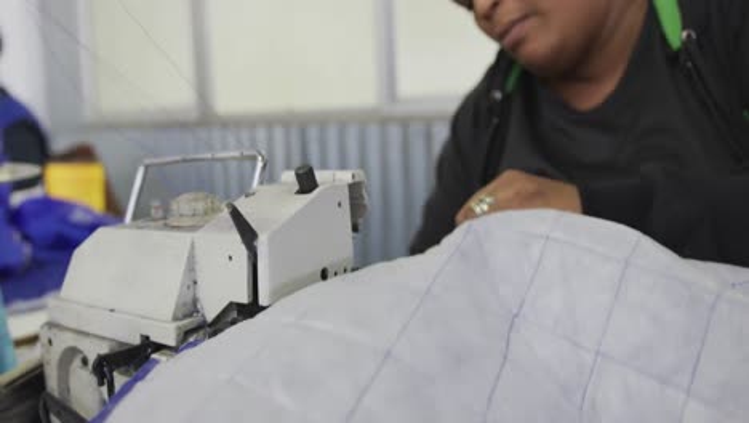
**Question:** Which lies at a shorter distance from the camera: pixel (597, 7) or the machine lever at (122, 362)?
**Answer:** The machine lever at (122, 362)

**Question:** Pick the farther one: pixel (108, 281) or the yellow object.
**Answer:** The yellow object

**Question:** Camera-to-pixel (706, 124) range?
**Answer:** Around 119.2 centimetres

